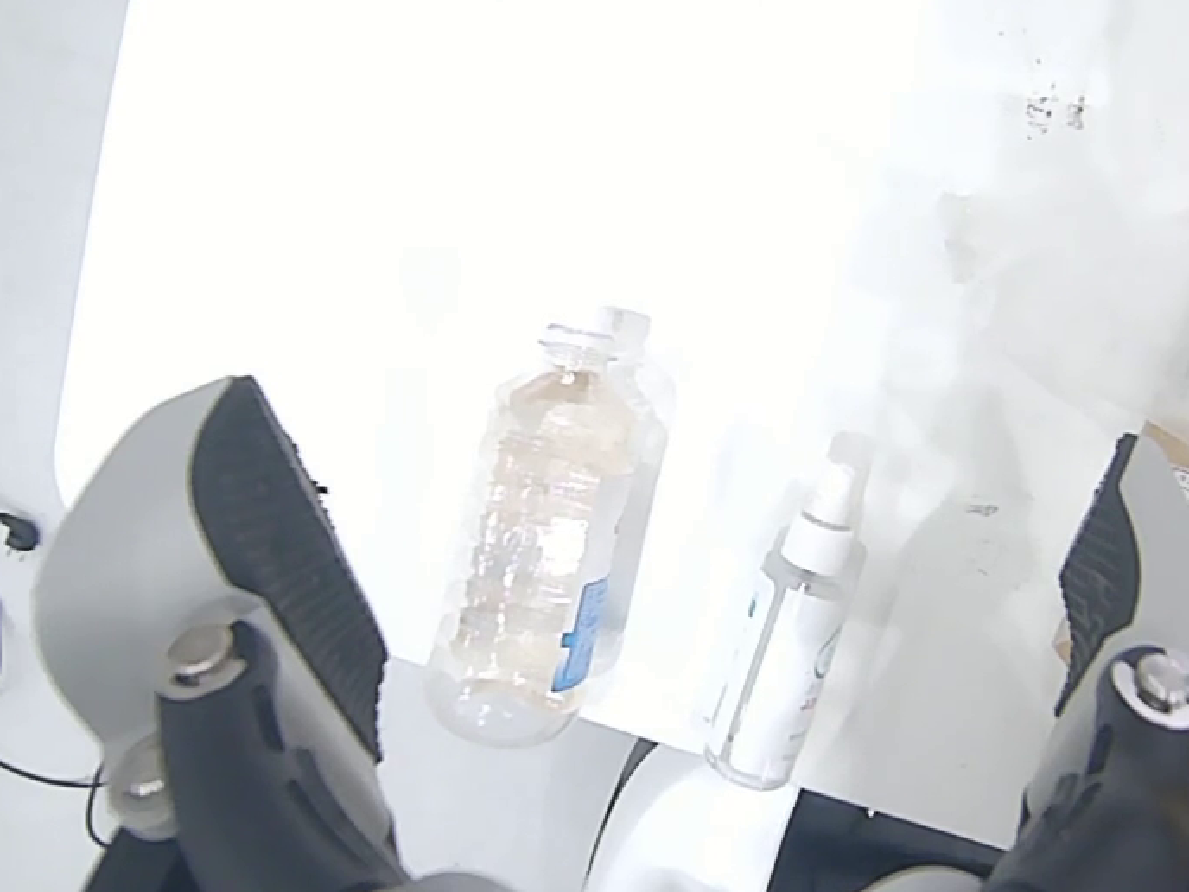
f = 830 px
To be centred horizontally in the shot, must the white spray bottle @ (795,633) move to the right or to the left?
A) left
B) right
A) left

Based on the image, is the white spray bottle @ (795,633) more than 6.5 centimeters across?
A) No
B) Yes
A) No

